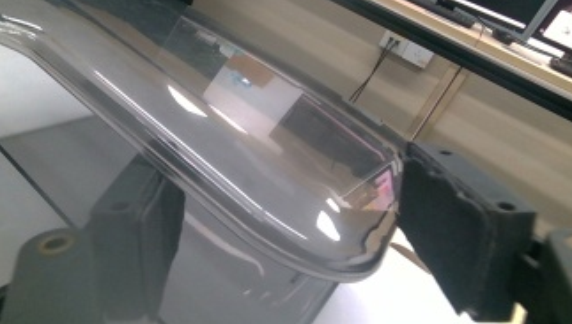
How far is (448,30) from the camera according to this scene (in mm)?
1201

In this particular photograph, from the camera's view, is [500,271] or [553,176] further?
[553,176]

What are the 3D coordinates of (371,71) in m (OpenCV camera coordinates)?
(0.296, -0.319, 1.362)

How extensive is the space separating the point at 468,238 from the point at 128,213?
0.07 m

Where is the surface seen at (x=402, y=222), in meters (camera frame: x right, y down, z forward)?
(0.034, 0.017, 0.116)

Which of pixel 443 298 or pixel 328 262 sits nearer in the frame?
pixel 328 262

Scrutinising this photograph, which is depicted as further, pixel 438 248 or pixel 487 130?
pixel 487 130

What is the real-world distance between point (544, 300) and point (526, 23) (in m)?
1.64

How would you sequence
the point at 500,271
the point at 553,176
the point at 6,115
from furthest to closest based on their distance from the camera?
the point at 553,176
the point at 6,115
the point at 500,271

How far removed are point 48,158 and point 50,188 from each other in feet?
0.10

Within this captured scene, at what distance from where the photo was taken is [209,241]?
249 mm

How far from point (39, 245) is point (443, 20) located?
1.44 meters

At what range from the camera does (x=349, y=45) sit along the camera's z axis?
136.5 centimetres

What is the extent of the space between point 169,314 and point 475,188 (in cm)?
17.5

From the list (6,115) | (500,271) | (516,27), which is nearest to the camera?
(500,271)

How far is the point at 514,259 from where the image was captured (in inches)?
3.00

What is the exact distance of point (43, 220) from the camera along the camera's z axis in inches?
4.67

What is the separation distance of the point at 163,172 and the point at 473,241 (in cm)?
6.6

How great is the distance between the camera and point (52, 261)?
0.194 ft

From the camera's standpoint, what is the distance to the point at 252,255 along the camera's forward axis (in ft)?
0.83

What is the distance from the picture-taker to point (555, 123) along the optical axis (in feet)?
3.94

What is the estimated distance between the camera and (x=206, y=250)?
9.52 inches

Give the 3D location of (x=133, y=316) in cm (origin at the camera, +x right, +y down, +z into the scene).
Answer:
(-3.0, 3.0, 7.4)
